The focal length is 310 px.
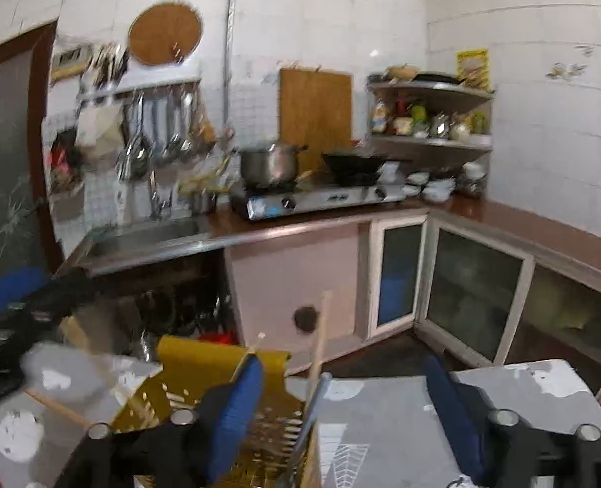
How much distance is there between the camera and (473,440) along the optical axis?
0.195 feet

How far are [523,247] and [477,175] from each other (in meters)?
0.765

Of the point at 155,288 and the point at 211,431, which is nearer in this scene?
the point at 211,431

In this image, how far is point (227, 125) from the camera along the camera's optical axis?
138.8cm

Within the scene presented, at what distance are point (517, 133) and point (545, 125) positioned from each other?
18.9 centimetres

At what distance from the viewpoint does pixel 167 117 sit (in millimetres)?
1256

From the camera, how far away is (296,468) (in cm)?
16.5

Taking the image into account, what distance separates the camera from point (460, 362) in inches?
50.33

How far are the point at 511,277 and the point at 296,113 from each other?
1.289 m

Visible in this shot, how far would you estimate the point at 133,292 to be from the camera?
976 mm

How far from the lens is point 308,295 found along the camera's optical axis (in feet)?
4.164

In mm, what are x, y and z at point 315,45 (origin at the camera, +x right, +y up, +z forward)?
(43, 1113, 1469)

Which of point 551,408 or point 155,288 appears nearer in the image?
point 551,408

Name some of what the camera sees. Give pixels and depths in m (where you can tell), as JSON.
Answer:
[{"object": "sink counter", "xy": [151, 242], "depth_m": 1.002}, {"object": "grey patterned table", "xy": [391, 452], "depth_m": 0.261}, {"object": "wooden stick", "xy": [319, 342]}, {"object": "loose chopstick", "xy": [58, 410]}, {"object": "pot", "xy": [271, 162], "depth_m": 1.182}, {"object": "metal utensil", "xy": [308, 427], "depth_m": 0.179}]

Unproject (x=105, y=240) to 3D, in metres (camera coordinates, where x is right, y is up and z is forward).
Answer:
(-0.798, 0.033, 1.080)

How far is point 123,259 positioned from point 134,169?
529mm

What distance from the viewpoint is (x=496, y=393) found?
31.0 cm

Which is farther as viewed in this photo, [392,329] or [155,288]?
[392,329]
